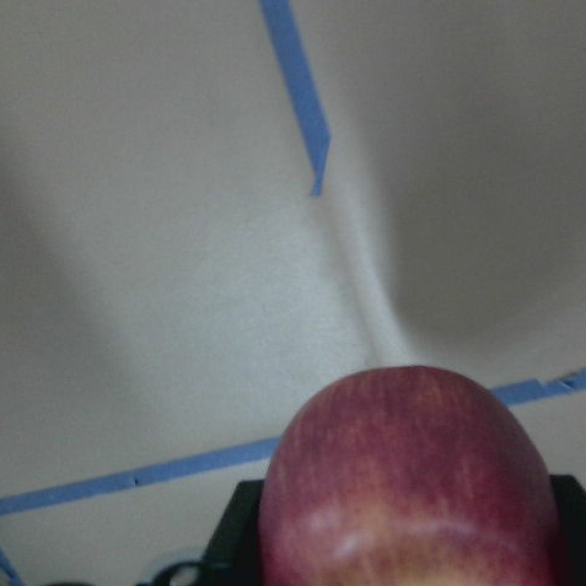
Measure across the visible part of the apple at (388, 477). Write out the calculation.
Real size ≈ 7.0 cm
Opposite edges: (267, 477), (548, 477)
Apparent size = 548 - 267 = 281 px
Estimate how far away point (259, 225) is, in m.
0.215
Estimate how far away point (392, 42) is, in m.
0.186
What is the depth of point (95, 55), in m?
0.201
